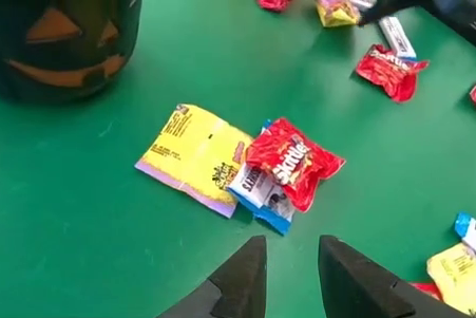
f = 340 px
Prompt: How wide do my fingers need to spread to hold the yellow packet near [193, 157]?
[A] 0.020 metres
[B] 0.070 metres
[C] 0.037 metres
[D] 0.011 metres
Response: B

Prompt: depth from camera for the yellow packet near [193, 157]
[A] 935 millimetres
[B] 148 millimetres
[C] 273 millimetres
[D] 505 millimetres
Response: C

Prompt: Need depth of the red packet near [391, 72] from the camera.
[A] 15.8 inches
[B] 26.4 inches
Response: A

